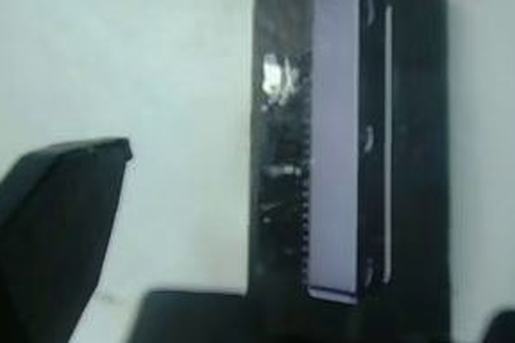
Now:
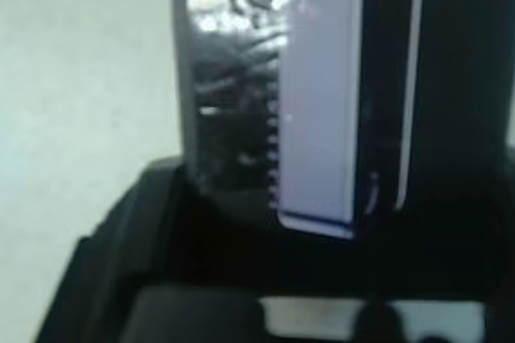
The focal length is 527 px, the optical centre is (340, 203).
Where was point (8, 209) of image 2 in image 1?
out of view
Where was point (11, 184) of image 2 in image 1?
out of view
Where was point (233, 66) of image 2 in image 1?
moved
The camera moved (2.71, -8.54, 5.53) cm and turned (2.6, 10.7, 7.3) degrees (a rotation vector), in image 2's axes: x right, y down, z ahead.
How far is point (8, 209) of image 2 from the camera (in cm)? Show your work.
Match in image 1: out of view, so can't triangulate
Estimated depth: about 11.9 cm
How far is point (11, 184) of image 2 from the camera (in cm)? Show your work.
Match in image 1: out of view, so can't triangulate
Estimated depth: about 12.0 cm
